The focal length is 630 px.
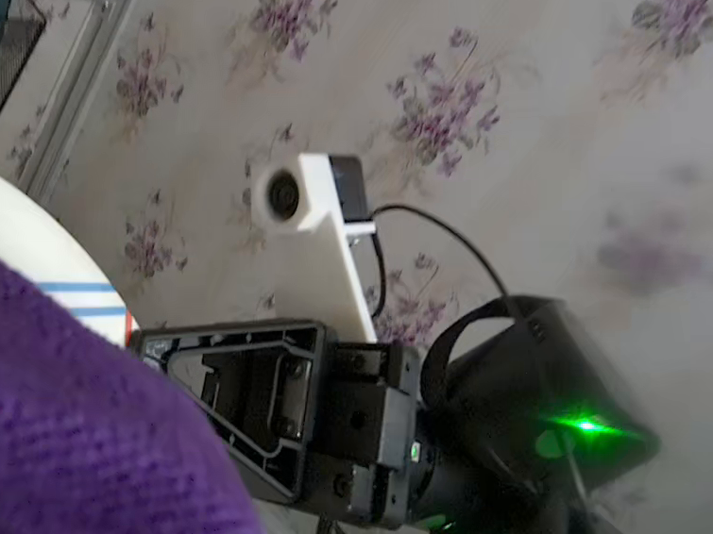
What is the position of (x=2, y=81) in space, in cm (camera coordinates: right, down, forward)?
(-36.3, -18.1, 57.9)

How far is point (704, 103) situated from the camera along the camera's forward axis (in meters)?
0.688

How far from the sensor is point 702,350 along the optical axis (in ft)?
2.450

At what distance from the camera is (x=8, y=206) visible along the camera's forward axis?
164mm

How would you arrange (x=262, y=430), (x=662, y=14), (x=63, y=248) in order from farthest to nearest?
(x=662, y=14) → (x=262, y=430) → (x=63, y=248)

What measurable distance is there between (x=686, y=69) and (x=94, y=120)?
0.691 meters

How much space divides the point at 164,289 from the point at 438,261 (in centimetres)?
38.7

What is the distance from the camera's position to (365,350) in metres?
0.273

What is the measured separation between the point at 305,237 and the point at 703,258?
542mm

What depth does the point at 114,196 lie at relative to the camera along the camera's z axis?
89.2cm

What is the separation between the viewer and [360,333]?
29.0 cm

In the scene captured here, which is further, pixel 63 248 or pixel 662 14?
pixel 662 14

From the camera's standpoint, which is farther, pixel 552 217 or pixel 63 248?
pixel 552 217

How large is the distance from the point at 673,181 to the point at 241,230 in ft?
1.518

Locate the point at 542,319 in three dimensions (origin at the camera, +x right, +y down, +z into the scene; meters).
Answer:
(0.077, 0.021, 0.327)

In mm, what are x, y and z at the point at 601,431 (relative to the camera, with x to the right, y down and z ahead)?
(91, 61, 303)

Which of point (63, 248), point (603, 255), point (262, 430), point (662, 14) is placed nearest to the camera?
point (63, 248)

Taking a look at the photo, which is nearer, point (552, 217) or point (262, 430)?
point (262, 430)

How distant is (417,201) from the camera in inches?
30.75

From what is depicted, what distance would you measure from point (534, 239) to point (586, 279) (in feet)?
0.200

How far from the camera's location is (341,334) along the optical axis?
0.293 m

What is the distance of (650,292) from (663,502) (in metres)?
0.213

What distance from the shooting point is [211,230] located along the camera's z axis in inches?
34.08
